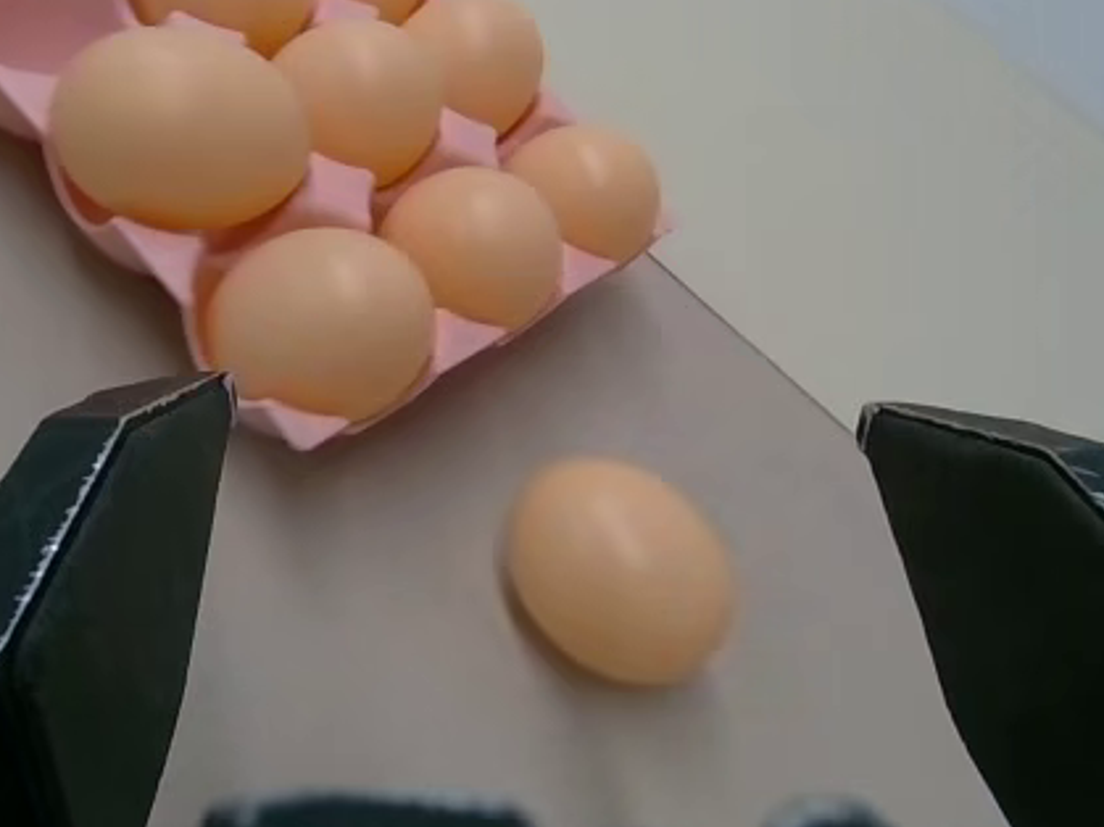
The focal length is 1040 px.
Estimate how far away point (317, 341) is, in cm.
19.2
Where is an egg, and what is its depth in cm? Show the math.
Location: (617, 567)
Edge pixels: (517, 503), (723, 640)
Size in pixels = √((723 - 517)² + (640 - 503)²) = 247 px
Real size ≈ 4.7 cm
Depth = focal length · real size / size in pixels = 1040 · 4.7 / 247 = 19.8 cm
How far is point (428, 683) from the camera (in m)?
0.193
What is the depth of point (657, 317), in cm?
29.1
